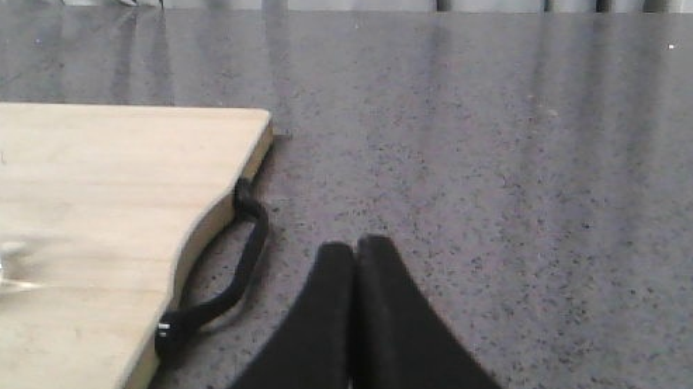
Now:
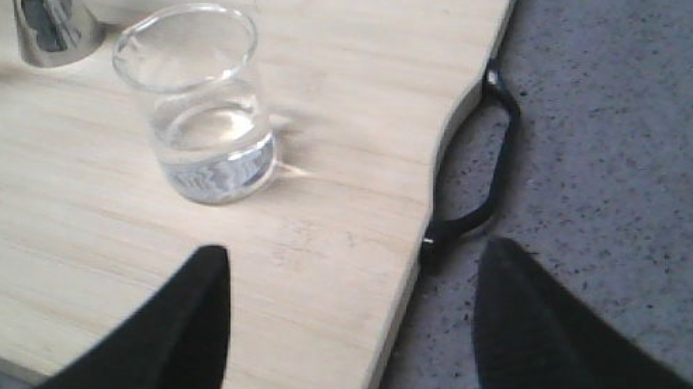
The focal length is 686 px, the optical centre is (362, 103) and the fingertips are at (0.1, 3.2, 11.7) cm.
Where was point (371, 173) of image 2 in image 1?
[108, 275]
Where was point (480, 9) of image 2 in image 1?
[232, 142]
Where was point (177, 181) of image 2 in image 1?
out of view
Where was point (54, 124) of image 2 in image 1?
out of view
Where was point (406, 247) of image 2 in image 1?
[139, 331]
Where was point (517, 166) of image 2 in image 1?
[268, 265]
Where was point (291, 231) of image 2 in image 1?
[10, 336]
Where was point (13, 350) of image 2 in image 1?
out of view
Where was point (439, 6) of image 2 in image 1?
[193, 144]
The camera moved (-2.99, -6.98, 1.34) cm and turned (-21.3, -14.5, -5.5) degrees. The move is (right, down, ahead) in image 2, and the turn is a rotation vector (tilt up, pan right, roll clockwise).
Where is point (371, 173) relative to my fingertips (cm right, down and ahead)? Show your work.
Same point in image 1: (108, 275)
Lens distortion: small
Corrected for the turn = (108, 275) rotated by (21.3, 14.5, 5.5) degrees = (294, -2)
Disparity in y = -2 - 173 = -175 px
Pixels from centre = -2 - 103 = -105 px
Depth = (focal length × move down - pixels from centre × move ahead) / disparity = (686 × (-6.98) - (-105) × 1.34) / (-175) = (-4788.28 - (-140.7)) / (-175) = -4647.58 / (-175) = 26.6 cm
Right of the camera = (x - centre x) × depth / focal length = (371 - 362) × 26.6 / 686 = 0.3 cm
Down from the camera = (y - centre y) × depth / focal length = (173 - 103) × 26.6 / 686 = 2.7 cm
From the fingertips = (right, down, depth) - fingertips = (0.3, 2.7, 26.6) - (0.1, 3.2, 11.7) = (0.2, -0.5, 14.9) cm
If I closed now, would that point be between the fingertips? no
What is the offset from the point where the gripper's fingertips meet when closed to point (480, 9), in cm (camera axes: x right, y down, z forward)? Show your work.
Same point in image 1: (232, 142)
Lens distortion: small
Corrected for the turn = (232, 142) rotated by (21.3, 14.5, 5.5) degrees = (416, -125)
Disparity in y = -125 - 9 = -134 px
Pixels from centre = -125 - 103 = -228 px
Depth = (focal length × move down - pixels from centre × move ahead) / disparity = (686 × (-6.98) - (-228) × 1.34) / (-134) = (-4788.28 - (-305.52)) / (-134) = -4482.76 / (-134) = 33.5 cm
Right of the camera = (x - centre x) × depth / focal length = (480 - 362) × 33.5 / 686 = 5.8 cm
Down from the camera = (y - centre y) × depth / focal length = (9 - 103) × 33.5 / 686 = -4.6 cm
From the fingertips = (right, down, depth) - fingertips = (5.8, -4.6, 33.5) - (0.1, 3.2, 11.7) = (5.7, -7.8, 21.8) cm
If I closed now, would that point be between the fingertips? no
